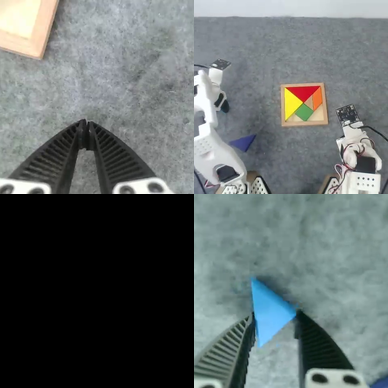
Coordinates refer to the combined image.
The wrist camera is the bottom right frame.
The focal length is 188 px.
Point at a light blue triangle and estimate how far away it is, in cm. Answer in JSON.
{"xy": [268, 311], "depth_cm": 10.7}
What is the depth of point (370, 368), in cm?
13.9
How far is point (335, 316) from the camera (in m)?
0.117
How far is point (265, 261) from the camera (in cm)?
9.9
